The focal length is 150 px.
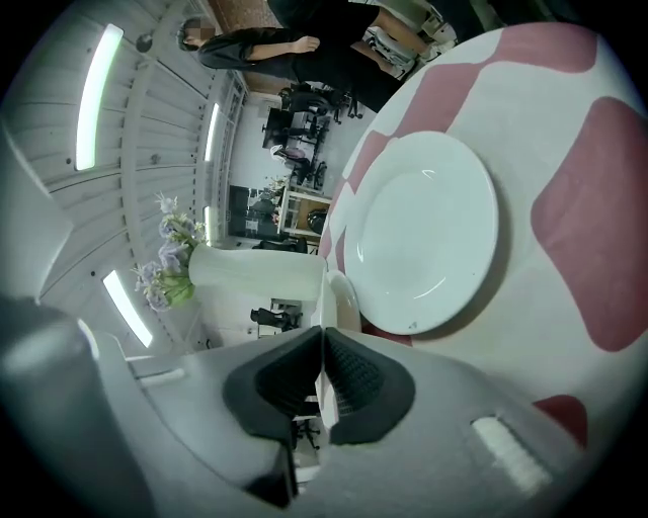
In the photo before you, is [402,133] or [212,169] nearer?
[402,133]

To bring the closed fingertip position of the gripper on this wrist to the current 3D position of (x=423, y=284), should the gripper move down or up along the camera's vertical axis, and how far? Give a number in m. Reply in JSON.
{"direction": "up", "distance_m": 0.036}

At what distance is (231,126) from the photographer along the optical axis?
3176mm

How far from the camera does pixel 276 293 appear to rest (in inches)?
10.08

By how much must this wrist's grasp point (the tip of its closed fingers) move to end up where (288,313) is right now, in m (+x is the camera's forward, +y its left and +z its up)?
(3.326, 0.857, -1.314)

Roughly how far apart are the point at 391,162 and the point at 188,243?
301 mm

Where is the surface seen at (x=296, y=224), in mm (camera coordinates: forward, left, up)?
(2055, 392, 421)

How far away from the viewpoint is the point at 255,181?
417.5cm

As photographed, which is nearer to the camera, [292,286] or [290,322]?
[292,286]

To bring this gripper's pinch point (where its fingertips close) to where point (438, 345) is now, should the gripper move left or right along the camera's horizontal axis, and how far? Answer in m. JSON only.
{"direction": "right", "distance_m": 0.072}

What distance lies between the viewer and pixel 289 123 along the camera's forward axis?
347.8 centimetres

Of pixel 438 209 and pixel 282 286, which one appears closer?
pixel 438 209

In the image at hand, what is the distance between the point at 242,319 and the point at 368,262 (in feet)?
14.678

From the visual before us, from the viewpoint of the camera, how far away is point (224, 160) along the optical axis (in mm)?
3618

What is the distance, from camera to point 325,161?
3155mm

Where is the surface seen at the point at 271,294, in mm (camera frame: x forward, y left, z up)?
(257, 93, -70)

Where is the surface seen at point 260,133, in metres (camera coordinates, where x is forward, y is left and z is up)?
(3.566, 1.847, 3.515)

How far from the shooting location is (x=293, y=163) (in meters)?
2.893

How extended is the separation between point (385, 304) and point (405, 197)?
80 mm

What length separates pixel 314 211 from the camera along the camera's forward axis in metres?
1.891

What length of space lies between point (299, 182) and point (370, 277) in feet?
11.277

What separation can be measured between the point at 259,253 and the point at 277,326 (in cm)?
336.4

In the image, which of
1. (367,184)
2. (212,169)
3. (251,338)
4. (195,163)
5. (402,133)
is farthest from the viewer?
(251,338)

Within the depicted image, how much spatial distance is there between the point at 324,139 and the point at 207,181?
10.442 ft

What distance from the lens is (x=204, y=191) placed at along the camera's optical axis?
2931mm

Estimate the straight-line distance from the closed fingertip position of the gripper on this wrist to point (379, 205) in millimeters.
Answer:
118

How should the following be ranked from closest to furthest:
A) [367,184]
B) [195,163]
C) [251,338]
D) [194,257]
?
[367,184]
[194,257]
[195,163]
[251,338]
